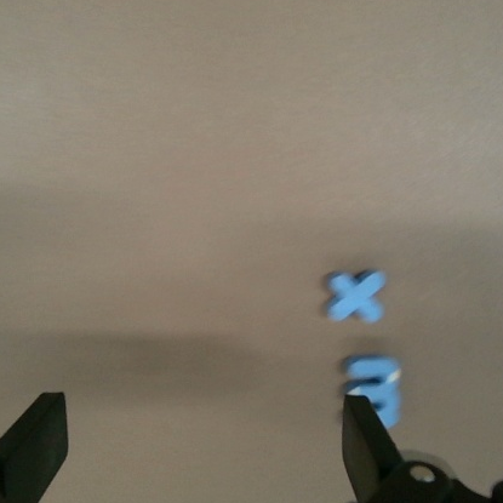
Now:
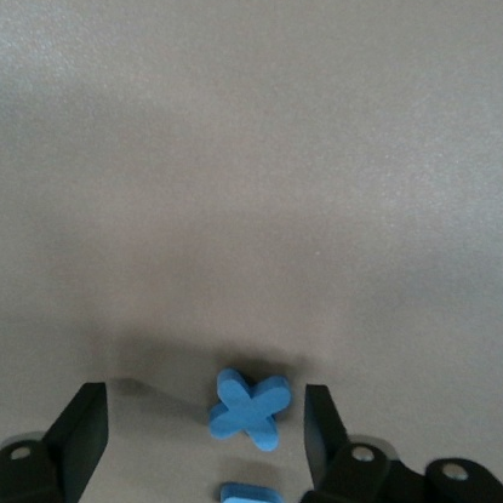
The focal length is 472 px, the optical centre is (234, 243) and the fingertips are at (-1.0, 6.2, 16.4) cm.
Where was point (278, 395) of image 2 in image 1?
[376, 278]
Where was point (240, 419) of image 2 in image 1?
[350, 304]
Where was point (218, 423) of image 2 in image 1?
[337, 309]
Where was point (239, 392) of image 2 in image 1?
[346, 283]
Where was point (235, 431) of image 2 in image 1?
[349, 312]
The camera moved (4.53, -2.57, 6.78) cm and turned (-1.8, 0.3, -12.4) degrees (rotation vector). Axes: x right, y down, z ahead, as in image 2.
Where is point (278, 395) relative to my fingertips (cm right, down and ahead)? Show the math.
Same point in image 1: (376, 278)
Lens distortion: small
With the camera's turn undone = (376, 278) rotated by (1.8, -0.3, 12.4) degrees = (364, 292)
Parallax in y = 292 - 395 = -103 px
Pixels from centre = 292 - 243 = 49 px
Depth = (focal length · move down - pixels from centre · move ahead) / parallax = (472 · (-2.57) - 49 · 6.78) / (-103) = (-1213.04 - 332.22) / (-103) = -1545.26 / (-103) = 15.0 cm
Right of the camera = (x - centre x) · depth / focal length = (278 - 234) · 15.0 / 472 = 1.4 cm
Down from the camera = (y - centre y) · depth / focal length = (395 - 243) · 15.0 / 472 = 4.8 cm
Offset = (right, down, depth) - fingertips = (1.4, 4.8, 15.0) - (-1.0, 6.2, 16.4) = (2.4, -1.4, -1.4) cm
Is that point where the fingertips would close? maybe
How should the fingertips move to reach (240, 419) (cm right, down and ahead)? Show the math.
Same point in image 1: (350, 304)
Lens distortion: small
With the camera's turn undone = (350, 304) rotated by (1.8, -0.3, 12.4) degrees = (333, 312)
Parallax in y = 312 - 419 = -107 px
Pixels from centre = 312 - 243 = 69 px
Depth = (focal length · move down - pixels from centre · move ahead) / parallax = (472 · (-2.57) - 69 · 6.78) / (-107) = (-1213.04 - 467.82) / (-107) = -1680.86 / (-107) = 15.7 cm
Right of the camera = (x - centre x) · depth / focal length = (240 - 234) · 15.7 / 472 = 0.2 cm
Down from the camera = (y - centre y) · depth / focal length = (419 - 243) · 15.7 / 472 = 5.9 cm
Offset = (right, down, depth) - fingertips = (0.2, 5.9, 15.7) - (-1.0, 6.2, 16.4) = (1.2, -0.3, -0.7) cm
Is that point where the fingertips would close? yes
